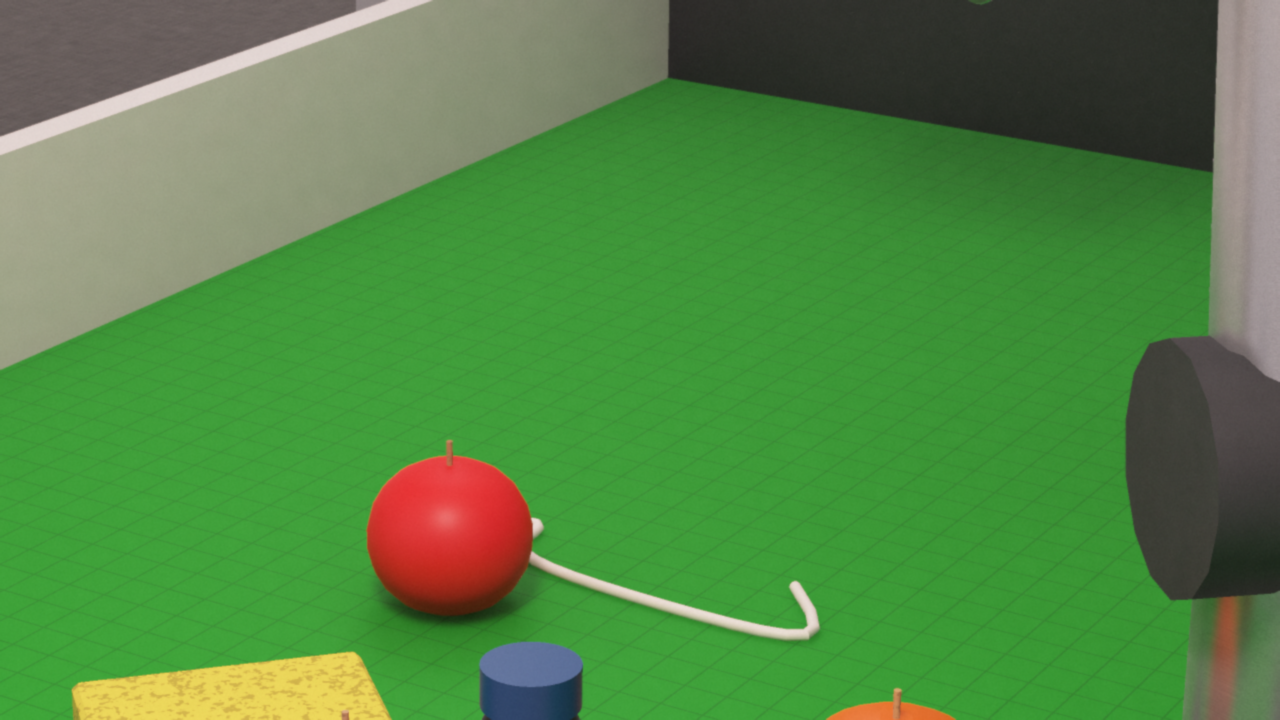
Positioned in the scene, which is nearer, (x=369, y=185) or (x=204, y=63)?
(x=369, y=185)

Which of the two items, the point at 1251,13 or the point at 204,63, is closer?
the point at 1251,13

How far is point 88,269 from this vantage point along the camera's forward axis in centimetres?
162.1

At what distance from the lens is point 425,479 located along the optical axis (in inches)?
51.16

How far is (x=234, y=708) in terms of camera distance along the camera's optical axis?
1.151m

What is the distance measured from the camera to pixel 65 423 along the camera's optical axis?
4.964ft

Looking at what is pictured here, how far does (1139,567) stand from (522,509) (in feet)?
0.882

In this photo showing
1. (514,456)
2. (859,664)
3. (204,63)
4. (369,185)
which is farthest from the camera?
(204,63)

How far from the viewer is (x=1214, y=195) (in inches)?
41.31

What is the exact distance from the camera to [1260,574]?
3.419ft

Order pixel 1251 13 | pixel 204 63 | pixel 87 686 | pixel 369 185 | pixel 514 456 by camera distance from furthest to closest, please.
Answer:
pixel 204 63 → pixel 369 185 → pixel 514 456 → pixel 87 686 → pixel 1251 13

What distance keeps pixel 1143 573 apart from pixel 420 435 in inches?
13.60

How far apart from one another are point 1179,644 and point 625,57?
826 mm

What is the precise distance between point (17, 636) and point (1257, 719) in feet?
1.653

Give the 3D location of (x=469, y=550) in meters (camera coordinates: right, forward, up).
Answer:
(-0.067, 1.288, -0.075)

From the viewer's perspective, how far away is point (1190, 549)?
1.049 m

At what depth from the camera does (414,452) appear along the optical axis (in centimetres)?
148.6

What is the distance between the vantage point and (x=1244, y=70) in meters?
1.025

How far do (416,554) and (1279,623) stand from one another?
0.375 m

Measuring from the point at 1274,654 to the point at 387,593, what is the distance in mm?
417

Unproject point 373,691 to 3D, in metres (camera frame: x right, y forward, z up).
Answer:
(-0.095, 1.165, -0.119)

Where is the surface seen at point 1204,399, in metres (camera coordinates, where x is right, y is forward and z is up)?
(0.179, 1.030, -0.012)

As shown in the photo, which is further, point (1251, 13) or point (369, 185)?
point (369, 185)
